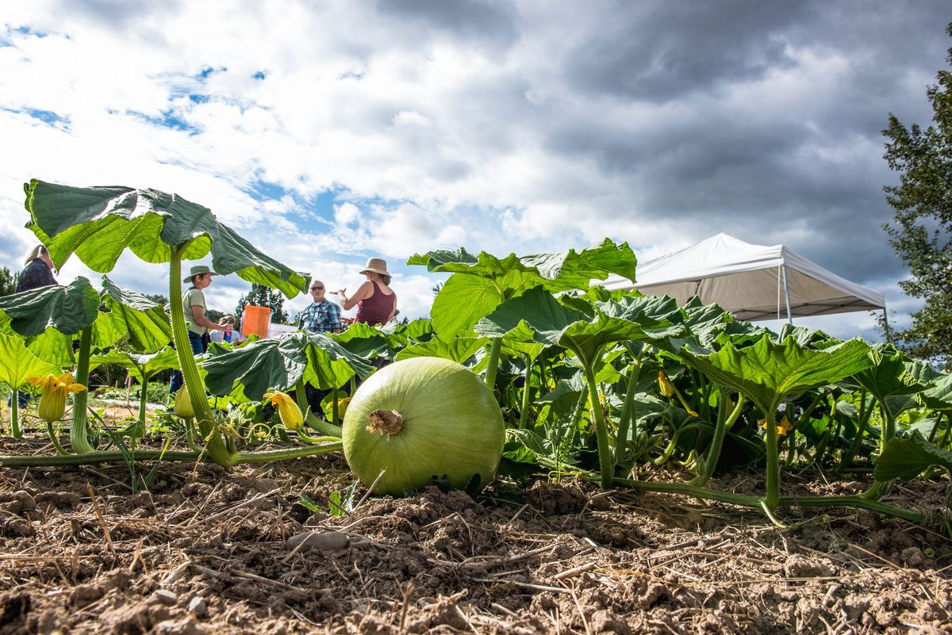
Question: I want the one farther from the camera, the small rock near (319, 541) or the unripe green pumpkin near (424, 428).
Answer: The unripe green pumpkin

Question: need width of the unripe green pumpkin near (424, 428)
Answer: Approximately 0.9 ft

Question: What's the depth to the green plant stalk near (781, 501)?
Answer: Approximately 3.9 ft

